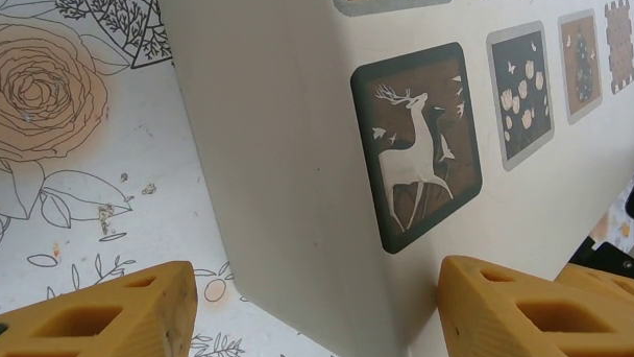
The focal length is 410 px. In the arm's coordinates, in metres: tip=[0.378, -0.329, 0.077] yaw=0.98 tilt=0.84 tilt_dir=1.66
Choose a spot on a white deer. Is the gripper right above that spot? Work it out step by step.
White deer: pixel (407, 167)
Going straight down, the gripper lands at: (194, 234)
Gap right in the picture ≈ 0.011 m
Gap up in the picture ≈ 0.025 m
Picture right, in the arm's axes = (cos(yaw), sin(yaw)) = (cos(0.98), sin(0.98)) = (0.557, 0.830)
Picture up, in the arm's axes = (-sin(yaw), cos(yaw)) = (-0.830, 0.557)
Move = gap right · picture right + gap up · picture up = 0.011 · (0.557, 0.830) + 0.025 · (-0.830, 0.557) = (-0.015, 0.023) m
New position = tip + move = (0.378, -0.329) + (-0.015, 0.023) = (0.363, -0.306) m
Length of the move = √((-0.015)² + 0.023²) = 0.027 m
Lined up (within 0.02 m)? 0.027 ≥ 0.02, so no
